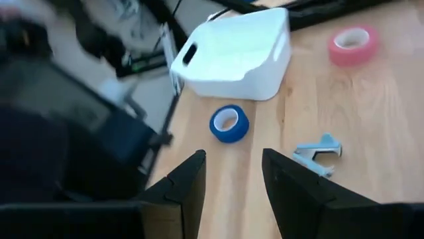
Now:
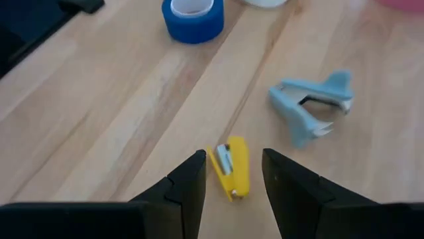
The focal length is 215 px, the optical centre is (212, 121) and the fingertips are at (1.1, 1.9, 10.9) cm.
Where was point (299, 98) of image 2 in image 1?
[311, 155]
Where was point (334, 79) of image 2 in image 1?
[325, 138]
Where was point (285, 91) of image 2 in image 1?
[302, 153]
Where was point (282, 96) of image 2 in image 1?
[301, 157]
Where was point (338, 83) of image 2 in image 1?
[328, 139]
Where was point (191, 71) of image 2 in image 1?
[243, 159]
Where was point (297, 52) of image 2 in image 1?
[299, 121]
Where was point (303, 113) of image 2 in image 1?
[316, 166]
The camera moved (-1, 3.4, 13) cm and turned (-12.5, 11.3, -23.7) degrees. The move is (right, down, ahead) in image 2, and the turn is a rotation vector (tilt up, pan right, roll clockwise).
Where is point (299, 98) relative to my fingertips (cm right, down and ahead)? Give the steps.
Same point in image 1: (311, 155)
Lens distortion: small
Without the rotation = (311, 155) rotated by (12.5, -11.3, 23.7) degrees = (252, 134)
Parallax in x = 252 - 299 = -47 px
Pixels from centre = 252 - 212 = 40 px
Depth = (focal length * move right - pixels from centre * move ahead) / parallax = (215 * (-1) - 40 * 13) / (-47) = (-215 - 520) / (-47) = -735 / (-47) = 15.6 cm
Right of the camera = (x - centre x) * depth / focal length = (299 - 212) * 15.6 / 215 = 6.3 cm
Down from the camera = (y - centre y) * depth / focal length = (98 - 121) * 15.6 / 215 = -1.7 cm
From the fingertips = (right, down, depth) - fingertips = (6.3, -1.7, 15.6) - (1.1, 1.9, 10.9) = (5.2, -3.6, 4.7) cm
Between the fingers? no
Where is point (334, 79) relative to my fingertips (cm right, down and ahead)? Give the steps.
Same point in image 1: (325, 138)
Lens distortion: small
Without the rotation = (325, 138) rotated by (12.5, -11.3, 23.7) degrees = (270, 125)
Parallax in x = 270 - 334 = -64 px
Pixels from centre = 270 - 212 = 58 px
Depth = (focal length * move right - pixels from centre * move ahead) / parallax = (215 * (-1) - 58 * 13) / (-64) = (-215 - 754) / (-64) = -969 / (-64) = 15.1 cm
Right of the camera = (x - centre x) * depth / focal length = (334 - 212) * 15.1 / 215 = 8.6 cm
Down from the camera = (y - centre y) * depth / focal length = (79 - 121) * 15.1 / 215 = -2.9 cm
From the fingertips = (right, down, depth) - fingertips = (8.6, -2.9, 15.1) - (1.1, 1.9, 10.9) = (7.5, -4.8, 4.2) cm
Between the fingers? no
